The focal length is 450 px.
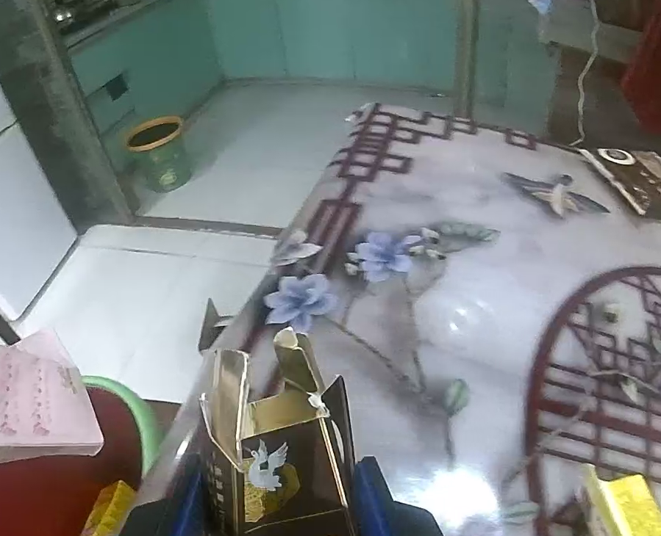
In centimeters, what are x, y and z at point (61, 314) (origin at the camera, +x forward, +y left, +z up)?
(141.4, 96.1, -13.3)

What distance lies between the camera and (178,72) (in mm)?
2202

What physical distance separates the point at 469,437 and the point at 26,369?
273 mm

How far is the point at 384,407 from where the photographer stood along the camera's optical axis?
12.01 inches

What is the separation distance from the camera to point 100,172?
1.590m

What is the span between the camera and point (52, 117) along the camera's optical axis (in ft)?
4.644

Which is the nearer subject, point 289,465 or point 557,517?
point 289,465

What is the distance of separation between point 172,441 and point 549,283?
34.8 cm

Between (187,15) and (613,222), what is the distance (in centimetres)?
243.9

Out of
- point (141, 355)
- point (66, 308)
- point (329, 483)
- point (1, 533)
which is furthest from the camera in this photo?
point (66, 308)

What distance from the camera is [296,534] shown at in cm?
9.3

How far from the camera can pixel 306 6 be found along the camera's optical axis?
7.278ft

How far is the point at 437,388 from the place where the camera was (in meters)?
0.313

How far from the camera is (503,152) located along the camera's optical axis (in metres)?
0.544

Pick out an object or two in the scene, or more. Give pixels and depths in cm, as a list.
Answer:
- table [463, 335]: 34.6 cm
- torn brown-and-gold cigarette box [279, 526]: 9.4 cm
- bin [37, 518]: 40.6 cm
- brown box [640, 180]: 46.1 cm

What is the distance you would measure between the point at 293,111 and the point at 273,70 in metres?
0.479

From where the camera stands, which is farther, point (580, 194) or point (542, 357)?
point (580, 194)

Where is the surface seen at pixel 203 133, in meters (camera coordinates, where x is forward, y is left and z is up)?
(2.234, 0.638, 0.726)
